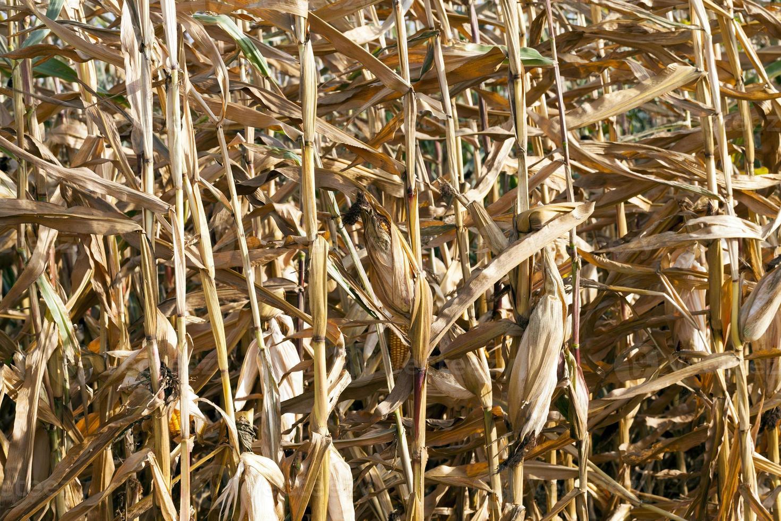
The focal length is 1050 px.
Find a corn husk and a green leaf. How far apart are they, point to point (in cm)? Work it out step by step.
Corn husk: pixel (538, 357), depth ~ 141.5 cm
Green leaf: pixel (240, 41), depth ~ 145.0 cm
Gap across the image ~ 59.2 cm
Depth gap = 145.0 - 141.5 = 3.5 cm
Straight-line distance = sqrt(gap across the image**2 + depth gap**2) = sqrt(59.2**2 + 3.5**2) = 59.3 cm
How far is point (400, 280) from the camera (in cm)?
137.4
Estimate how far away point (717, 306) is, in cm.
167.3
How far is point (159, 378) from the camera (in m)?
1.42
